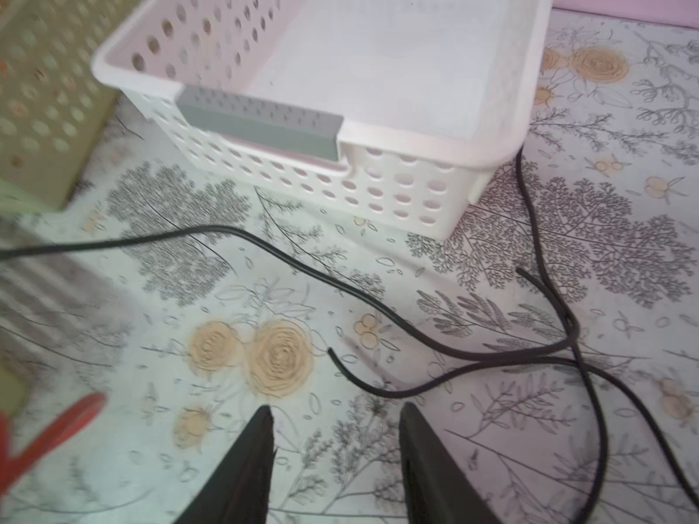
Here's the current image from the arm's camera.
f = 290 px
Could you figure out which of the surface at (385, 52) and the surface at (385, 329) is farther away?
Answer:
The surface at (385, 52)
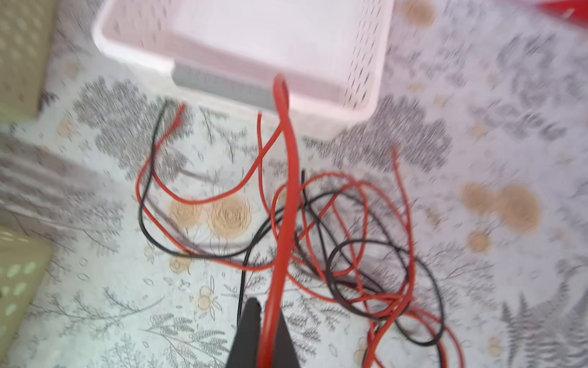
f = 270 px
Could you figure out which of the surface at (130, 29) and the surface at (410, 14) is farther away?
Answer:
The surface at (410, 14)
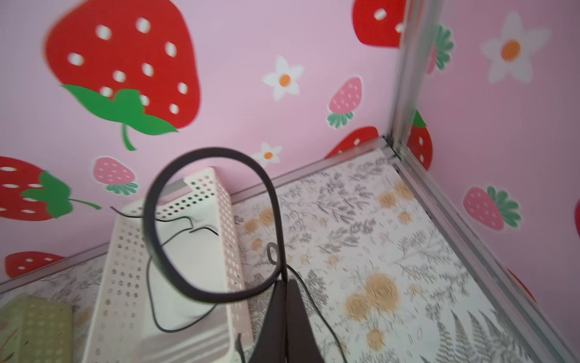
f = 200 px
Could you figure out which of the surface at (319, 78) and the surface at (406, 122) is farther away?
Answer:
The surface at (406, 122)
